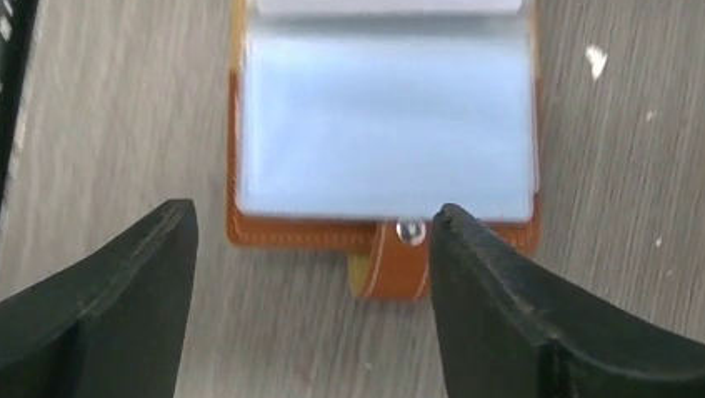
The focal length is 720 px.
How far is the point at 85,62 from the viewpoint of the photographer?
9.33 inches

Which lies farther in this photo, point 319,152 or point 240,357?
point 240,357

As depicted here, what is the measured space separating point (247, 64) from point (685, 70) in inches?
6.00

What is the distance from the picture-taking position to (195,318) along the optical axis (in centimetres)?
25.1

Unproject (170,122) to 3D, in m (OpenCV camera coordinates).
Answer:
(-0.062, -0.026, 0.242)

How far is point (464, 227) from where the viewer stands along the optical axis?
12.9 centimetres

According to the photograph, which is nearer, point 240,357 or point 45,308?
point 45,308

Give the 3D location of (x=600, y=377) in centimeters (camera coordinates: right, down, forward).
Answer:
(2.1, 1.5, 6.3)

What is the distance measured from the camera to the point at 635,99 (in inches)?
9.97

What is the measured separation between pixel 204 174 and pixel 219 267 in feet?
0.107

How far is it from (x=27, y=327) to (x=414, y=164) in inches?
6.44

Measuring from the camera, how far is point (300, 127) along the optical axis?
231 millimetres

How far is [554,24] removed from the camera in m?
0.248

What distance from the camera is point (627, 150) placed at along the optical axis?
255 millimetres

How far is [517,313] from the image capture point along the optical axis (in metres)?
0.091

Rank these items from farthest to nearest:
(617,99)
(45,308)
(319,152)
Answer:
(617,99)
(319,152)
(45,308)

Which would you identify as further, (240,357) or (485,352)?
(240,357)

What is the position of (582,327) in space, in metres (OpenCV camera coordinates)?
(0.026, 0.015, 0.086)

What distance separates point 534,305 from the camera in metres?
0.093

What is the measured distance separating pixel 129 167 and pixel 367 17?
95mm

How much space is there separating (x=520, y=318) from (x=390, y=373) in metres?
0.176

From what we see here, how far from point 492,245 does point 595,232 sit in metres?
0.154

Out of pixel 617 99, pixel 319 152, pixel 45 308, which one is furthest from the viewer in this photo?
pixel 617 99
